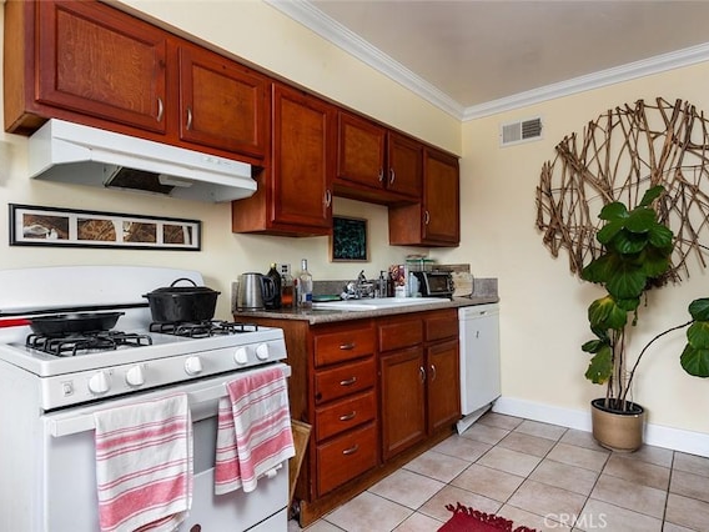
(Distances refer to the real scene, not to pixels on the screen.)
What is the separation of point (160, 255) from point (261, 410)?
903mm

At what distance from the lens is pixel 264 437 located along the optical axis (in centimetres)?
153

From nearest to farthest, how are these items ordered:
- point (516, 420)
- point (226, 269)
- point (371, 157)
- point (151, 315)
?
1. point (151, 315)
2. point (226, 269)
3. point (371, 157)
4. point (516, 420)

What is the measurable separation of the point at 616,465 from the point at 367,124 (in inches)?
101

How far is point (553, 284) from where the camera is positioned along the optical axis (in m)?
3.08

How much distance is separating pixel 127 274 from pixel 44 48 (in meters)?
0.85

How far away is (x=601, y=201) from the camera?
287cm

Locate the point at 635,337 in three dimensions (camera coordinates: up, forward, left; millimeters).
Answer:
(-489, 2731, -1919)

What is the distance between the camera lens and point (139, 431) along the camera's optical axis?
1.16 meters

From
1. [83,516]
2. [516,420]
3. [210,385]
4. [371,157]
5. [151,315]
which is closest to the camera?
[83,516]

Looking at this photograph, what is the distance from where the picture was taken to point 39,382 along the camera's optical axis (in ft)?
3.57

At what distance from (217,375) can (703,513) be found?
2.29 metres

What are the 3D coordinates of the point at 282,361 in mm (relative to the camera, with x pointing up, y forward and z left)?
(-422, 1839, 314)

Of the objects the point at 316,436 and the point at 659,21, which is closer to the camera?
the point at 316,436

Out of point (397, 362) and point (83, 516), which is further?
point (397, 362)

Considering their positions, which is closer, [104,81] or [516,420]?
[104,81]

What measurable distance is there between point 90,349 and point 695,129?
341 cm

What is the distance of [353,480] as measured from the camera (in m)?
2.08

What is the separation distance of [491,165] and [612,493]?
2447 millimetres

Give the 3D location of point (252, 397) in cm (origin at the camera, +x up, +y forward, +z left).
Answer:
(-47, 149, 36)

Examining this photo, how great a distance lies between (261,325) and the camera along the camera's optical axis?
210 cm

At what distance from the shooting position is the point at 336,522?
1887 millimetres

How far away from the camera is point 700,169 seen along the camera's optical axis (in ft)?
8.24
